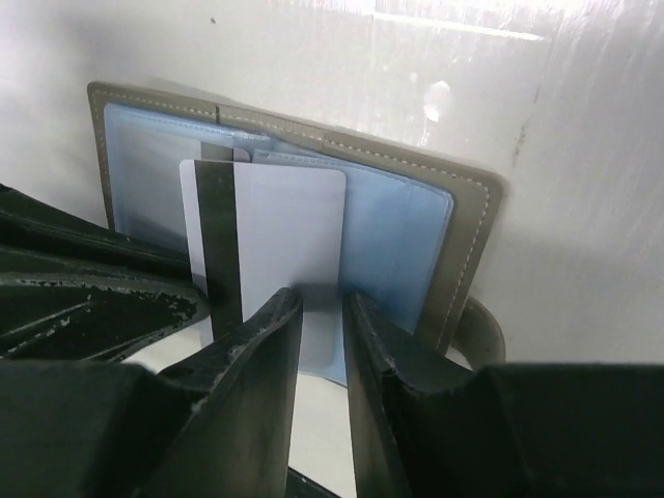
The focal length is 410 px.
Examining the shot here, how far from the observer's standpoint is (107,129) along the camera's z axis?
170mm

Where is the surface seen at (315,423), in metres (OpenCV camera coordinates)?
(-0.007, 0.087, 0.197)

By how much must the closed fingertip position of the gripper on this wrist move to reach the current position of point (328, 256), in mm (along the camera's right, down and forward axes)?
(2, -15, -7)

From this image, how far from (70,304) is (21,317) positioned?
0.014 metres

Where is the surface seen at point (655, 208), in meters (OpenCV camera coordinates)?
(0.083, -0.010, 0.103)

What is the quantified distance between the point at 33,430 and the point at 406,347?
0.070m

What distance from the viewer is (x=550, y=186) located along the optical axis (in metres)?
0.112

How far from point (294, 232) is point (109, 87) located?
0.109 metres

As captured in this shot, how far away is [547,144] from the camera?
10.8cm

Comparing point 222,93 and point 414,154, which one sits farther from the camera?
point 222,93

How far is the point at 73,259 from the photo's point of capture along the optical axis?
134 mm

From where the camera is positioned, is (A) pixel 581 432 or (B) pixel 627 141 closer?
(A) pixel 581 432

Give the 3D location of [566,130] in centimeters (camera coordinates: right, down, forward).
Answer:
(6.2, -3.0, 10.5)

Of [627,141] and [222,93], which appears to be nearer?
[627,141]

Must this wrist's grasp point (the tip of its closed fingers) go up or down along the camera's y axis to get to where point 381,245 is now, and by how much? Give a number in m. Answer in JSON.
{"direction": "up", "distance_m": 0.019}

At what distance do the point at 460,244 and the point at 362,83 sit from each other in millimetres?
58

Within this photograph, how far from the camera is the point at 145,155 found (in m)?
0.166

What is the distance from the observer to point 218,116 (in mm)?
151

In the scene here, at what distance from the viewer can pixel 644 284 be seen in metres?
0.110

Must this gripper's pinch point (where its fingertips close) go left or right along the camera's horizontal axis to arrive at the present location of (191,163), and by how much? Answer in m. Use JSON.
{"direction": "left", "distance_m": 0.045}

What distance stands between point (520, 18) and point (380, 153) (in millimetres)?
51

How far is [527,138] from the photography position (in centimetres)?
11.0

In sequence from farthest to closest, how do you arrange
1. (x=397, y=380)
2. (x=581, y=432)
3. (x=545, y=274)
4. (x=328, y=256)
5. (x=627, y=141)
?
1. (x=328, y=256)
2. (x=545, y=274)
3. (x=627, y=141)
4. (x=397, y=380)
5. (x=581, y=432)

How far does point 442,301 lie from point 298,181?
62 millimetres

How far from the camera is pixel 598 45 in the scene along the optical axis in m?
0.096

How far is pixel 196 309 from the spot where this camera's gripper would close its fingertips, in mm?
49

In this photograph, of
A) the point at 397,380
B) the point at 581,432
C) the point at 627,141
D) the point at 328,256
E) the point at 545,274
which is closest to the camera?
the point at 581,432
